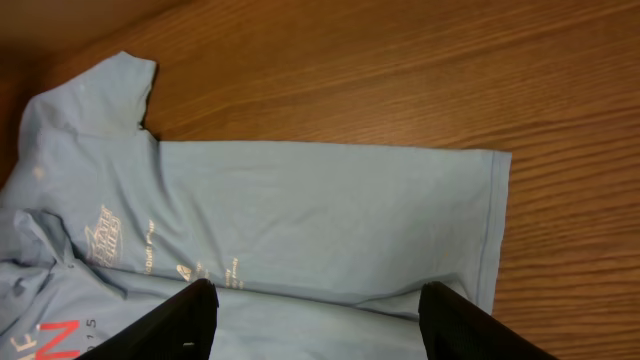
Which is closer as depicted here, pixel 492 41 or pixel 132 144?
pixel 492 41

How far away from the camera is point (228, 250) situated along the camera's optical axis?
36.5 cm

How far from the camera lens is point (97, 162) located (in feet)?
1.384

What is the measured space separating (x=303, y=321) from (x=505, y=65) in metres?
0.328

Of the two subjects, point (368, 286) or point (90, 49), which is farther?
point (90, 49)

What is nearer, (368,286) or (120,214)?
(368,286)

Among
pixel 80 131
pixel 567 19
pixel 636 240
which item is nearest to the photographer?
pixel 636 240

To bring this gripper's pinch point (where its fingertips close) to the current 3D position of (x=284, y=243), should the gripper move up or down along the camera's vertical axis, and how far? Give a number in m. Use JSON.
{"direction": "down", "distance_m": 0.035}

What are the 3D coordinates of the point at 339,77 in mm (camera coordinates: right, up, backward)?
(25, 111, -355)

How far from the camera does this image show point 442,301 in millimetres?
80

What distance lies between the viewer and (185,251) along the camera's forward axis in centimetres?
37.8

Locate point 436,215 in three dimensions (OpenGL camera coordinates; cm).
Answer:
(11.7, -3.6, -31.6)

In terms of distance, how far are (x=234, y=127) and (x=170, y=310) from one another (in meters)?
0.328

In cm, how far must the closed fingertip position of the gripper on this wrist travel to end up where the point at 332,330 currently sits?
26.2

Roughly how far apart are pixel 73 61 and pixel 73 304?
12.95 inches

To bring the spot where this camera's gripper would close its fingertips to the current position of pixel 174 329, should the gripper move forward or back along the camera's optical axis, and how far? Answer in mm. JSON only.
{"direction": "back", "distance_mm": 26}

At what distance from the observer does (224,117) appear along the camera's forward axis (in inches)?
15.13

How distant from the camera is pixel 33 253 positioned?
43.1cm

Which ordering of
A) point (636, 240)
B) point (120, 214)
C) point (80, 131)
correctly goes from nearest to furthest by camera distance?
point (636, 240) → point (120, 214) → point (80, 131)

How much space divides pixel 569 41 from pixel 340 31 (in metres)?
0.223

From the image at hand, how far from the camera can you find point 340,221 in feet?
1.110

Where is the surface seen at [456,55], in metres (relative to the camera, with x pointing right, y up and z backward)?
(0.142, 0.125, -0.328)

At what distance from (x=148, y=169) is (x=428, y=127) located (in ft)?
1.090

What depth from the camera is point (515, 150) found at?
0.305m

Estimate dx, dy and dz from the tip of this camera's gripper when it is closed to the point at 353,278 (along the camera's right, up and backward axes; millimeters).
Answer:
(37, -67, -235)

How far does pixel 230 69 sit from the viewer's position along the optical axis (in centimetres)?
38.9

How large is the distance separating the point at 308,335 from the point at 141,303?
0.205m
